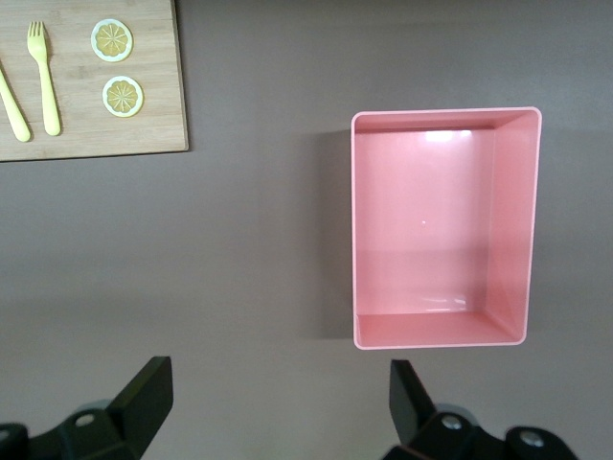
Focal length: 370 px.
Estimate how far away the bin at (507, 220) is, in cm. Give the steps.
Physical size: about 32.5 cm
Opposite edges: (445, 110), (448, 346)
Size in the image = sqrt((448 - 445)^2 + (346 - 110)^2) = 236 px
Depth = focal length * physical size / size in the image = 370 * 32.5 / 236 = 51.0 cm
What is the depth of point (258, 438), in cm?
66.0
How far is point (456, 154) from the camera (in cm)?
57.7
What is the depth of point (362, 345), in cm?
52.5
